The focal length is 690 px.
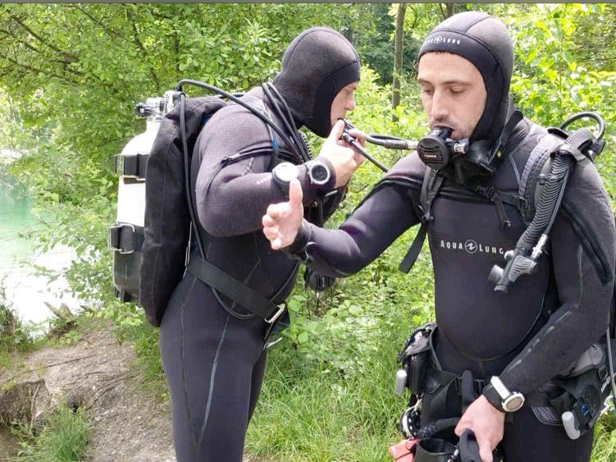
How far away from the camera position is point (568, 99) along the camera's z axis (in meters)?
3.56

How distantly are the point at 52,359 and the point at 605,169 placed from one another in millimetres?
5347

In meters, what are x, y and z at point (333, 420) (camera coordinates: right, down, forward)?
(0.15, 1.08, 3.92)

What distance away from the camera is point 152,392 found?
5.44 m

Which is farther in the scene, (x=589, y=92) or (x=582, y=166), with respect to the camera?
(x=589, y=92)

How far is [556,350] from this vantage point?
1598 mm

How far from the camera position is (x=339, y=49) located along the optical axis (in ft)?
7.26

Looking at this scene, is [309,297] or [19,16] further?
[19,16]

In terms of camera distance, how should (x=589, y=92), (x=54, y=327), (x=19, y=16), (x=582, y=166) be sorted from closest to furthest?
(x=582, y=166)
(x=589, y=92)
(x=19, y=16)
(x=54, y=327)

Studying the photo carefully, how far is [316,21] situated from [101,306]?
2.99 metres

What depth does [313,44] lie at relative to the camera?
2.21m

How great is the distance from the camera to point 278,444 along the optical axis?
395 centimetres

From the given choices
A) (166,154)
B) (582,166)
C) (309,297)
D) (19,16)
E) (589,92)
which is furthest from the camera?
(19,16)

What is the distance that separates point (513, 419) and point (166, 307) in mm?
1140

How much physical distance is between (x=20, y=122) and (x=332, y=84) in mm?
6848

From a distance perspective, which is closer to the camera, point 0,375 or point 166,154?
point 166,154

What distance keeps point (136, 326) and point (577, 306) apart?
13.2ft

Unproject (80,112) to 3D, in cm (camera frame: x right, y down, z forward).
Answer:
(-189, -99, 575)

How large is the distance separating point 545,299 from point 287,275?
0.85m

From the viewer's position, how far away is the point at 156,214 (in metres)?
2.17

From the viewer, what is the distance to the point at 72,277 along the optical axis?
4.97m

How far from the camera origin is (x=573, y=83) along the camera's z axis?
362cm

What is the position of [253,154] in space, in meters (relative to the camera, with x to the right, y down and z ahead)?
(-0.15, -0.21, 1.92)
